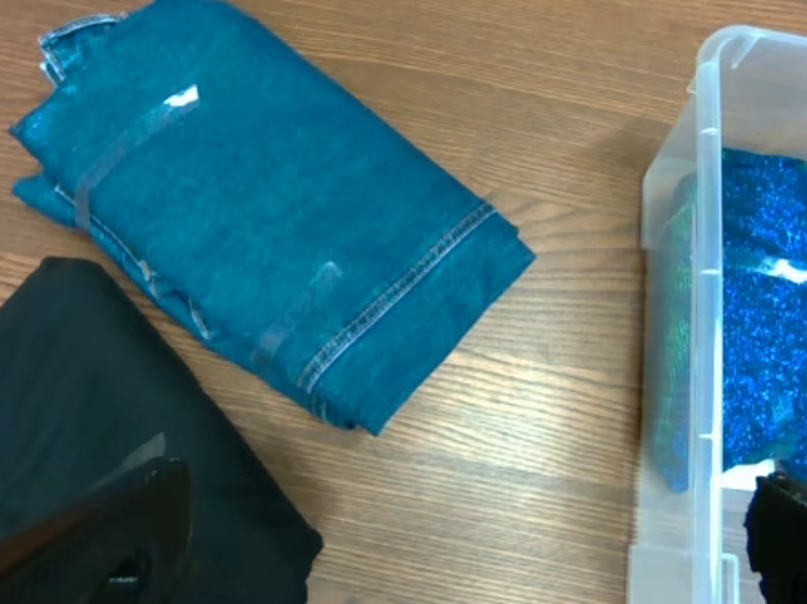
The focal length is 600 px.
Input: how much do we shift the wrist sideways to center the fingers on the black cloth @ (61, 398)
A) 9.0 in to the left B) 9.0 in to the right
Output: A
Input: Find the depth of the black cloth @ (61, 398).
A) 12.8 in B) 24.1 in C) 45.5 in D) 6.8 in
Output: A
